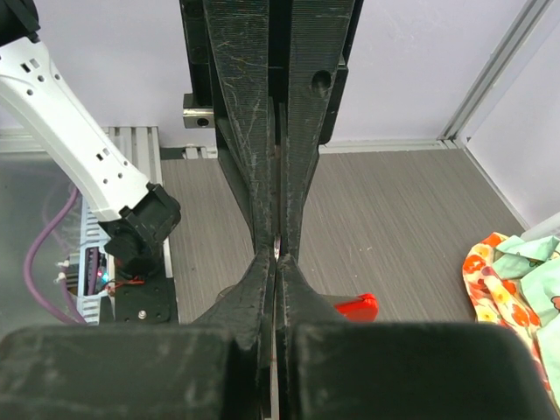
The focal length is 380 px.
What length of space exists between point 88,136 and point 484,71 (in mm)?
828

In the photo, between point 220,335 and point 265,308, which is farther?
point 265,308

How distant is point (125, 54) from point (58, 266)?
355 mm

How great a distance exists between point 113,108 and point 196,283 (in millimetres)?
378

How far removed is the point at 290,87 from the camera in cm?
13.8

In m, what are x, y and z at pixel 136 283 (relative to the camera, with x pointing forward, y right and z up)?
(0.526, -0.200, -0.102)

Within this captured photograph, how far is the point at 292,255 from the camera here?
154 mm

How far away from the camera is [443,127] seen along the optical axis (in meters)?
0.97

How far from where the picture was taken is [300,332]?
0.127 feet

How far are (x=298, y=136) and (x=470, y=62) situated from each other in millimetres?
841

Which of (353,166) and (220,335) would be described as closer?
(220,335)

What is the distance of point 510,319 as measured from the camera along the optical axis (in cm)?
58.3

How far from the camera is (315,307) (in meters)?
0.09

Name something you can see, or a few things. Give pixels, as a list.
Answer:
- red tag [357,307]

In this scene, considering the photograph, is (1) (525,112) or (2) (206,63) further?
(1) (525,112)

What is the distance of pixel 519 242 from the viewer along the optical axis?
25.12 inches

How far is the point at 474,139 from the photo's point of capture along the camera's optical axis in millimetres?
918

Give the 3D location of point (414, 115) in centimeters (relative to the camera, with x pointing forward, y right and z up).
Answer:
(90.8, 32.4, 22.6)
